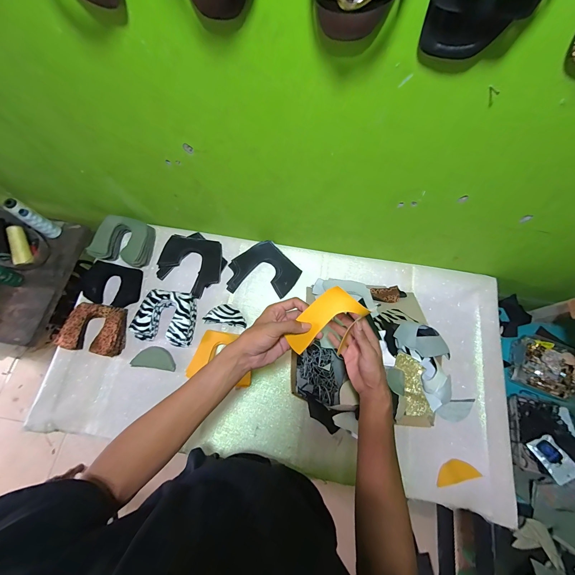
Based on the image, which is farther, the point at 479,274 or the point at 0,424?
the point at 0,424

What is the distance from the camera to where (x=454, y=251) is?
0.711 m

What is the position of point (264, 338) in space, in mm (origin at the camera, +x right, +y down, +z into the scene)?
(-35, 75, 397)

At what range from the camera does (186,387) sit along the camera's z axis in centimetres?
39.2

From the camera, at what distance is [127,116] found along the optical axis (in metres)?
0.539

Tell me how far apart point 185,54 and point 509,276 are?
37.21 inches

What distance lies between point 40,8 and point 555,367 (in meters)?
1.338

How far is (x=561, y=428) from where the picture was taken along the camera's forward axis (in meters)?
0.761

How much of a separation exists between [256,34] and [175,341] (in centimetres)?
64.9

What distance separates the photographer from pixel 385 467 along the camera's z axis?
0.404 m

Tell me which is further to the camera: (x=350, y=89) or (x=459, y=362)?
(x=459, y=362)

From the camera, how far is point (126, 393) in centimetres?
69.8

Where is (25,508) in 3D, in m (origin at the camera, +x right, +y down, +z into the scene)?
(-0.249, 0.211, 0.256)

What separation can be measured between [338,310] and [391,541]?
1.030 ft

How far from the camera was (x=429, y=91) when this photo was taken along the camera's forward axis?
36.3cm

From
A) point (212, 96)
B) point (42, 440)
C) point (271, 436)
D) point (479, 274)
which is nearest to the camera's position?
point (212, 96)

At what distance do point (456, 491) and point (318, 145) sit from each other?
0.820 meters

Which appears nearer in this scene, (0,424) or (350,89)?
(350,89)

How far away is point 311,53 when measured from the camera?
0.347 m

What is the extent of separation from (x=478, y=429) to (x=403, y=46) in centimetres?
80.8

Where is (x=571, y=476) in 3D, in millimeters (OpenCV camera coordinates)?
(717, 477, 678)

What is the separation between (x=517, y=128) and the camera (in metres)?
0.384

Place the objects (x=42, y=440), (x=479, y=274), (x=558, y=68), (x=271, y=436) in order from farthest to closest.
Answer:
1. (x=42, y=440)
2. (x=479, y=274)
3. (x=271, y=436)
4. (x=558, y=68)
